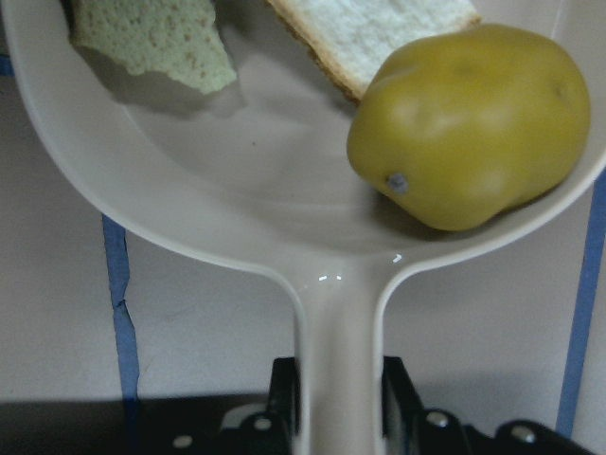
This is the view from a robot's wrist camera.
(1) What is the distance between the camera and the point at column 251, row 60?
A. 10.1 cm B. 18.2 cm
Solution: B. 18.2 cm
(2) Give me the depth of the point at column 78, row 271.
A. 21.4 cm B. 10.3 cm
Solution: A. 21.4 cm
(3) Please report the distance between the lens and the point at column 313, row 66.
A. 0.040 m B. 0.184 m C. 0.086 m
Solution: B. 0.184 m
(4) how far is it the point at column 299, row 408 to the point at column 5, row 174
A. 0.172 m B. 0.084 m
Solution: A. 0.172 m
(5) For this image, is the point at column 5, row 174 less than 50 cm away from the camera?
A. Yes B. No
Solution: A. Yes
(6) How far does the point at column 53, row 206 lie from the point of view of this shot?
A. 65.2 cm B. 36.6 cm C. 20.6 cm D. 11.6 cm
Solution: C. 20.6 cm
